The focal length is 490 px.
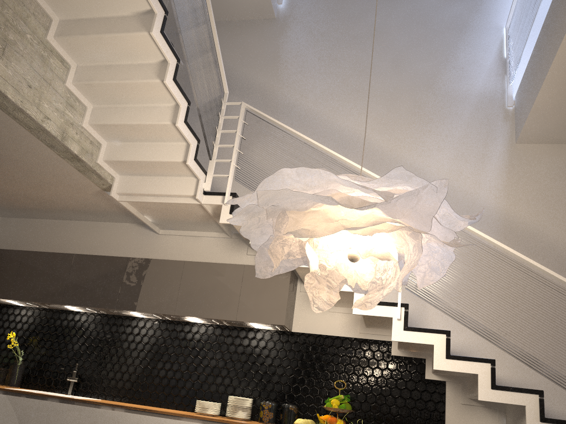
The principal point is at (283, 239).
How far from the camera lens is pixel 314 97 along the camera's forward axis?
545 cm

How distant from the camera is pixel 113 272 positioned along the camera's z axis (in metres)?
4.80

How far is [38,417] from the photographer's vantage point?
13.7 feet

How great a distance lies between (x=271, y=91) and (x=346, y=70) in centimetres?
88

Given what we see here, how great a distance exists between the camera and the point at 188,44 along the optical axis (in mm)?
3699

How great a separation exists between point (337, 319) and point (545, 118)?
259cm

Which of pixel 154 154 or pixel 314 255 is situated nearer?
pixel 314 255

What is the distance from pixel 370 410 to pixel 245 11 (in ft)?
15.5

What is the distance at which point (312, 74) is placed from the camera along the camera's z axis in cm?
556

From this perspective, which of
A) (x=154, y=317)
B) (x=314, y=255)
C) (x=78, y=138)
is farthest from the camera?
(x=154, y=317)

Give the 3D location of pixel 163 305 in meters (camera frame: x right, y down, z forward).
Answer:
(-1.12, 0.62, 4.57)

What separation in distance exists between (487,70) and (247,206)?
4.25 meters

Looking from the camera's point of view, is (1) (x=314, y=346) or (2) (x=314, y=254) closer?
(2) (x=314, y=254)

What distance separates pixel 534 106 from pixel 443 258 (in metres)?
2.82

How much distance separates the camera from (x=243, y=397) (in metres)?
4.22

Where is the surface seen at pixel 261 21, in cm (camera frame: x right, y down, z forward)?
(-26, -266, 598)

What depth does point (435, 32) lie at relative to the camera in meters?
5.42

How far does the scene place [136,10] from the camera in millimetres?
3398

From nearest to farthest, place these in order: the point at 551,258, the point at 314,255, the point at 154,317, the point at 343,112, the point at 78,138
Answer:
the point at 314,255
the point at 78,138
the point at 551,258
the point at 154,317
the point at 343,112

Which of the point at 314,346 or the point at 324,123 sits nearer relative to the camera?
the point at 314,346

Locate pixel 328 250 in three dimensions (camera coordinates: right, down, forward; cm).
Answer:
(20, 5, 219)

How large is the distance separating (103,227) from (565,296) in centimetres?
447

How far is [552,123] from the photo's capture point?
441 centimetres
